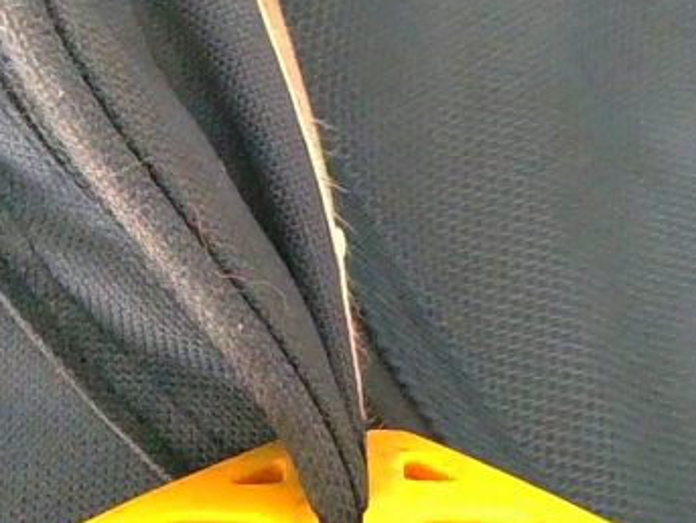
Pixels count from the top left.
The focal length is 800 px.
(1) the spot at (283, 428) further than 7 inches from cam
Solution: No.
(2) the spot at (94, 390) further than 10 inches from cam
Solution: No.
(3) the spot at (352, 430) further than 2 inches from cam
Solution: Yes.
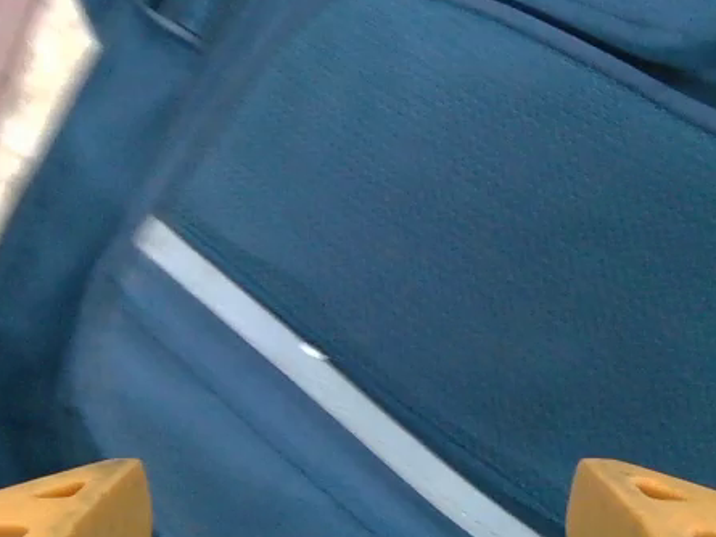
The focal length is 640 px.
(4) the spot at (206, 40) further than 4 inches from cam
Solution: Yes.
(5) the spot at (295, 185) further than 16 inches from cam
Solution: No.
(6) the spot at (399, 449) further than 10 inches from cam
Solution: No.
